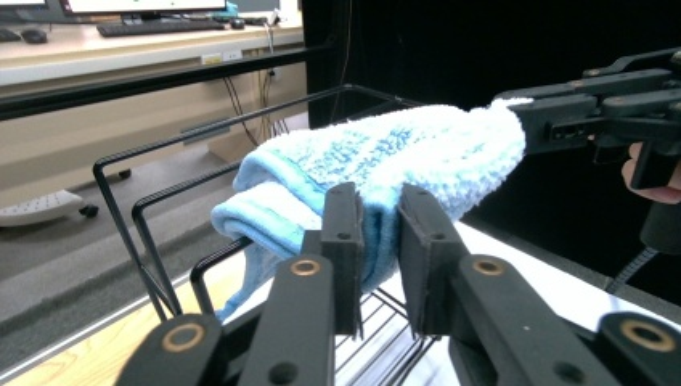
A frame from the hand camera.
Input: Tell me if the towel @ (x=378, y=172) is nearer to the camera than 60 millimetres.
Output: no
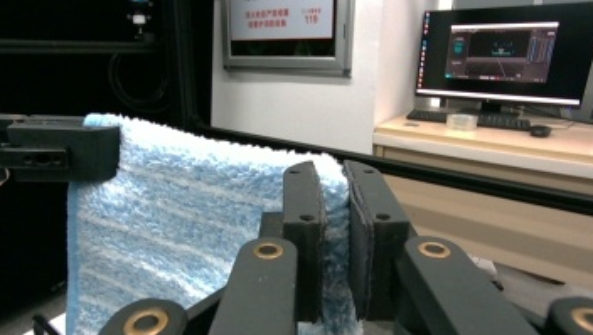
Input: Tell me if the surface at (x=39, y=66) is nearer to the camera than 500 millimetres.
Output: no
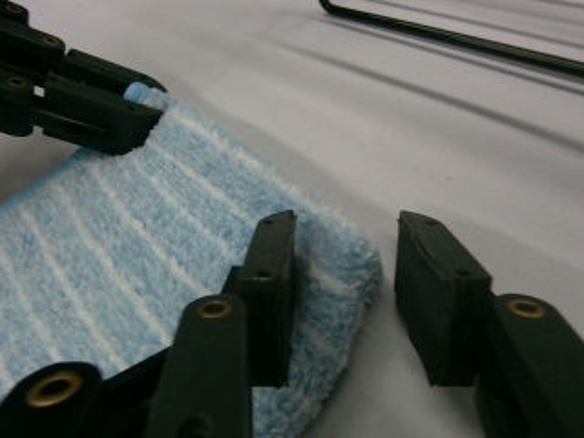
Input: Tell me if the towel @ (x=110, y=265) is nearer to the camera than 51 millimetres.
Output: no
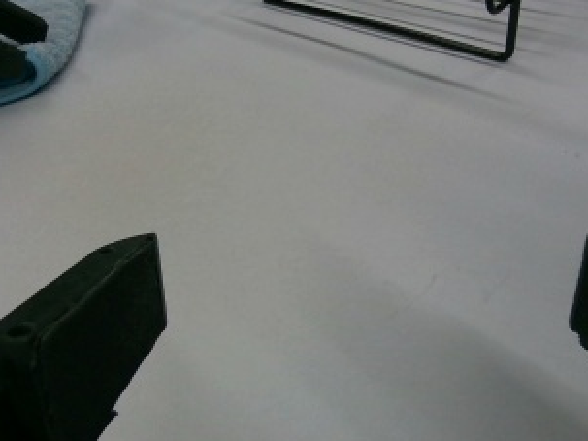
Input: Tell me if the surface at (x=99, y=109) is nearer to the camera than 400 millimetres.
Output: yes
